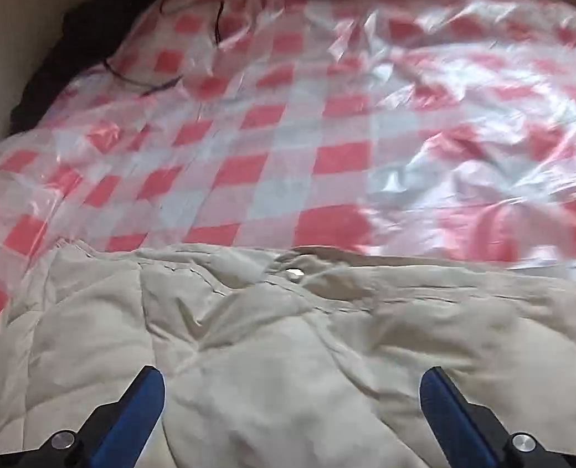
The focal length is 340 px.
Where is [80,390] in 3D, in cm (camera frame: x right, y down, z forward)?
(-12.4, 8.8, 16.0)

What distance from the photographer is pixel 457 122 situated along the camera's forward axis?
0.334 metres

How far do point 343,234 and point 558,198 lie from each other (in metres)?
0.194

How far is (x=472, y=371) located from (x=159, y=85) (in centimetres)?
65.3

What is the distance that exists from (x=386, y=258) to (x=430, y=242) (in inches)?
1.42

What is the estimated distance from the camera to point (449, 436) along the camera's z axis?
0.079 meters

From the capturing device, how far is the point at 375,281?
0.219 metres

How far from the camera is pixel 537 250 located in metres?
0.202

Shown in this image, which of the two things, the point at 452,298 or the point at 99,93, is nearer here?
the point at 452,298

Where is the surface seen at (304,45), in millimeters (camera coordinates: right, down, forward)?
(27, -329, 531)

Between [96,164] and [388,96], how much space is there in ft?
1.422

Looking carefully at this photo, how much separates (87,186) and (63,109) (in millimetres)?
261

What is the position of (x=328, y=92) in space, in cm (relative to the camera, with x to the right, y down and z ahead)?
(5.5, -19.6, 44.4)

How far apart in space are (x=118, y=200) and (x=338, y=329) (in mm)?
335

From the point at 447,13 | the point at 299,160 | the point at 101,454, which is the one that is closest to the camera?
the point at 101,454

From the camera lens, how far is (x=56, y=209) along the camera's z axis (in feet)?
1.284

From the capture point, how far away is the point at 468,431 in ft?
0.228

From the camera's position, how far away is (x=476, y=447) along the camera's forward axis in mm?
64

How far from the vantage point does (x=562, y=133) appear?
277mm

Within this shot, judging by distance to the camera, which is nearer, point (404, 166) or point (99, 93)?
point (404, 166)

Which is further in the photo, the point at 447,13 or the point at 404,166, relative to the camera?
the point at 447,13

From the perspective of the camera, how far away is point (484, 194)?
0.253m

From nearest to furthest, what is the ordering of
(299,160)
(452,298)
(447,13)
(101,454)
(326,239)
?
(101,454) < (452,298) < (326,239) < (299,160) < (447,13)
